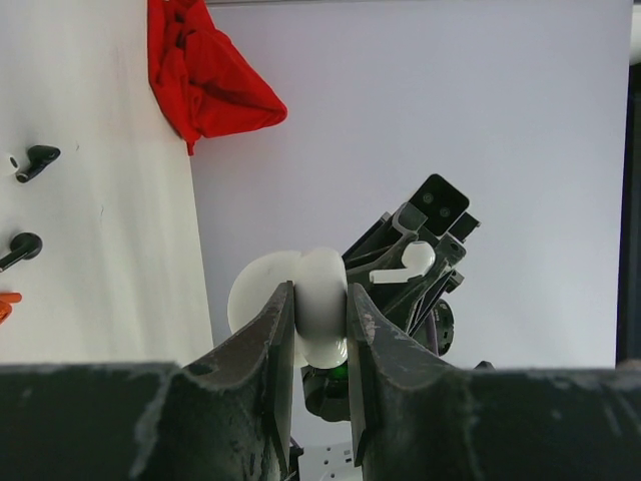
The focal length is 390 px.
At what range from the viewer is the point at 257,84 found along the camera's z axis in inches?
23.46

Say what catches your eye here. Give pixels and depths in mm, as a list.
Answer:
- open white charging case (321,311): 139 mm
- crumpled red cloth (205,70): 572 mm

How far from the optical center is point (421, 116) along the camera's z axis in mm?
790

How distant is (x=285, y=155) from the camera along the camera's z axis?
0.769 m

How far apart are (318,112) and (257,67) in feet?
0.468

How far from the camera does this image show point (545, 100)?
2.680 ft

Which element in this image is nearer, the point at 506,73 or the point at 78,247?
the point at 78,247

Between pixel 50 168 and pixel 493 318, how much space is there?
0.849 meters

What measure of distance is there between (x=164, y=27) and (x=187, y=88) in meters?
0.091

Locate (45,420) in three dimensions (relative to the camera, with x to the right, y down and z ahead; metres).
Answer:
(-0.022, 0.014, 0.031)

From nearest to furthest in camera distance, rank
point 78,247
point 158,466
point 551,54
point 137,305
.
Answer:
point 158,466 < point 78,247 < point 137,305 < point 551,54

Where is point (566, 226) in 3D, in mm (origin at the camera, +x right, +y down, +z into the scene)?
(531, -28, 858)

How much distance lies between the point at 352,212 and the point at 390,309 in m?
0.587

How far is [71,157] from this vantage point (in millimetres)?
295

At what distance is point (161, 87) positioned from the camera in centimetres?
50.6

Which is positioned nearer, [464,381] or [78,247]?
[464,381]

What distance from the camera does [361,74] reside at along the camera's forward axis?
0.766 metres

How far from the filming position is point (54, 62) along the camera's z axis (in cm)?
28.3
